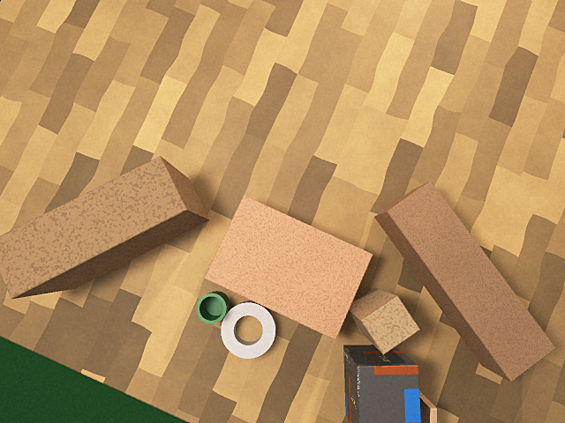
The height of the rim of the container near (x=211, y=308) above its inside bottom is 3.0 cm.
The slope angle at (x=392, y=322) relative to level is 0°.
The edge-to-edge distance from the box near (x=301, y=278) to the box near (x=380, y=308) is 0.6 cm.
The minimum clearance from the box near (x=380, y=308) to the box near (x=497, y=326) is 4.8 cm.
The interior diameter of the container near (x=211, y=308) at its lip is 2.5 cm.
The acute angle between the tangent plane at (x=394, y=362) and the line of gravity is 2°.
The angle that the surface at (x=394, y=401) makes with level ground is 0°.
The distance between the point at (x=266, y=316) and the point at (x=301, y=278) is 6.8 cm.
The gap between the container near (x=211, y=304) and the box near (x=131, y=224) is 7.5 cm.
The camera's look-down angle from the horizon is 84°.
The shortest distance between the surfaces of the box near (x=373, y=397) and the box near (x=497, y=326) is 6.8 cm.
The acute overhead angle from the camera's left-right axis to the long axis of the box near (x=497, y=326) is 55°.
